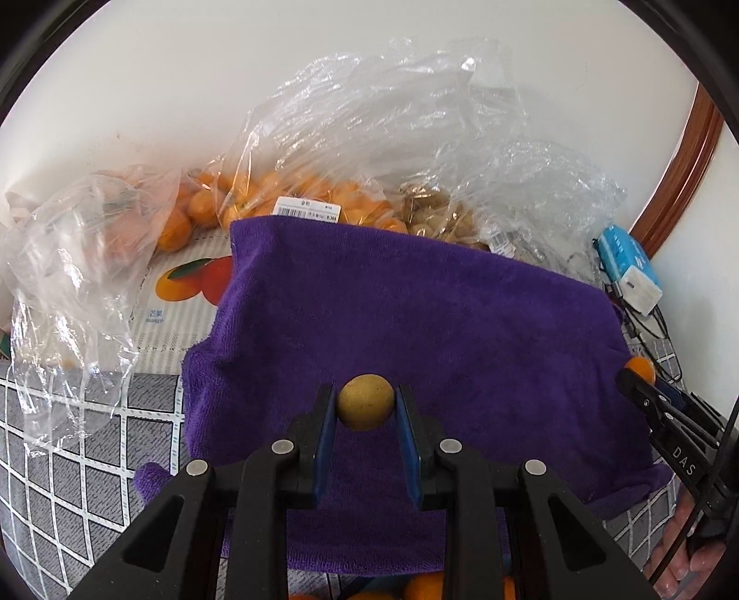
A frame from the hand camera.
Looking at the small round tan fruit at x=365, y=400 and the purple towel at x=415, y=314, the one further back is the purple towel.
From the lens, the surface at x=186, y=109 is about 19 centimetres away.
The distance between the camera and the surface at x=579, y=407 comes out to 18 centimetres.
The photo places the surface at x=314, y=166 at a depth of 22 centimetres.
Between the surface at x=372, y=458 and the surface at x=186, y=109, the distance is 35 centimetres.
Measured from the camera, the surface at x=262, y=245 is 17 centimetres away.
The direct distance between the purple towel at x=415, y=314 and the surface at x=279, y=197 works out to 15 centimetres.
The depth of the surface at x=279, y=197 exceeds that of the surface at x=146, y=217 by 5 centimetres.
